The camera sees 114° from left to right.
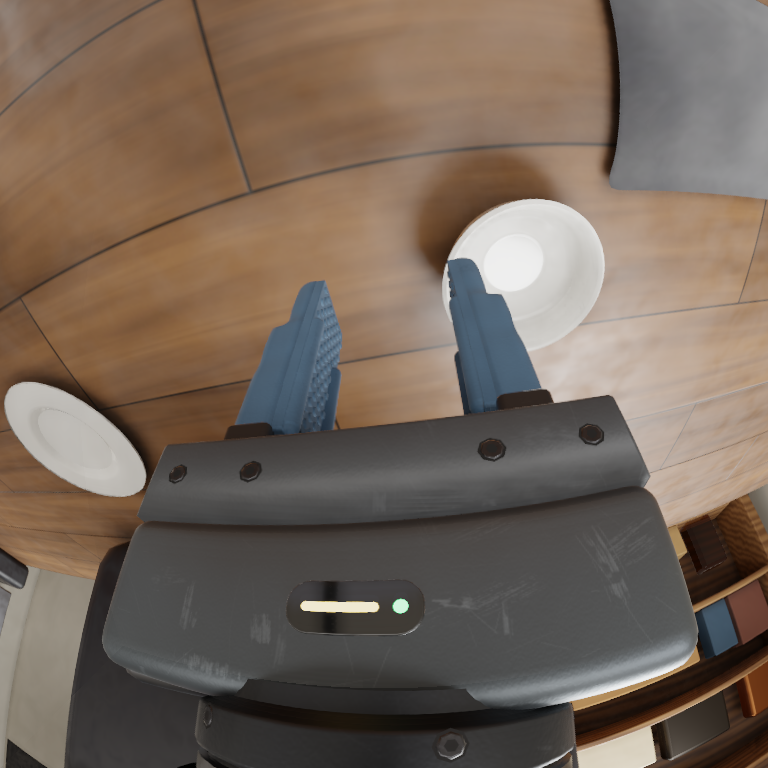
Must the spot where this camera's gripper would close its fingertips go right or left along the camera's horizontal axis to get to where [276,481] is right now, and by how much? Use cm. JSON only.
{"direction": "left", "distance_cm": 2.2}

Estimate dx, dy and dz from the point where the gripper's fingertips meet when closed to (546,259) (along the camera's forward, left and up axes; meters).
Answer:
(0.046, -0.088, 0.036)

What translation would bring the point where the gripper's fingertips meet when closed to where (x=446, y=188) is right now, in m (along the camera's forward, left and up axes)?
(0.027, -0.029, 0.065)

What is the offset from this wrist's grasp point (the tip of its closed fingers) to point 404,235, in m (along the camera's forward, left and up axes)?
(0.044, -0.008, 0.045)

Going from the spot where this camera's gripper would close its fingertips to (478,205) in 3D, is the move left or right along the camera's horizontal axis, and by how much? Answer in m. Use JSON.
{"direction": "right", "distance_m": 0.046}

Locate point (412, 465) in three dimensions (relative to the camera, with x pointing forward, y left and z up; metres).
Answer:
(0.062, -0.005, -0.013)

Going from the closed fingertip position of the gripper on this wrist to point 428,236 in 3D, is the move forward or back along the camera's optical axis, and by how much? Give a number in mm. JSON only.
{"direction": "forward", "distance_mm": 45}

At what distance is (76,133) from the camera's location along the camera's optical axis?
13.0 cm

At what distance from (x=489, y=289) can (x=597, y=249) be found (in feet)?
0.214

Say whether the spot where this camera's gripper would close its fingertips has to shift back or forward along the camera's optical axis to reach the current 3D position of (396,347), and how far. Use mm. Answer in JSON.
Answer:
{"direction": "forward", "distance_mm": 95}

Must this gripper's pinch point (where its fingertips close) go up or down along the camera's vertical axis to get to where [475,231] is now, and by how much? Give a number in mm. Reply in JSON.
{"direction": "up", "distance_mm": 36}

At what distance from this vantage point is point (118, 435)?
0.902 feet

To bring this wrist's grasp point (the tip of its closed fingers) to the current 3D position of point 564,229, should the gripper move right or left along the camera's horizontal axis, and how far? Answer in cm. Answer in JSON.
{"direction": "right", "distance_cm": 9.2}

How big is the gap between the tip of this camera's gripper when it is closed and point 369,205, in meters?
0.066

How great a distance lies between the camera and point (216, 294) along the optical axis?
210 mm

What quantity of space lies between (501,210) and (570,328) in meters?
0.084

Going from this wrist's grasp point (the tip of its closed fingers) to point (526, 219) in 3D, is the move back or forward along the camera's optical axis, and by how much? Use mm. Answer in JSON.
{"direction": "forward", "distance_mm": 28}

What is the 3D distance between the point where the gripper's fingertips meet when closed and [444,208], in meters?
0.072

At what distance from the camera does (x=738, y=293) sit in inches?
8.49
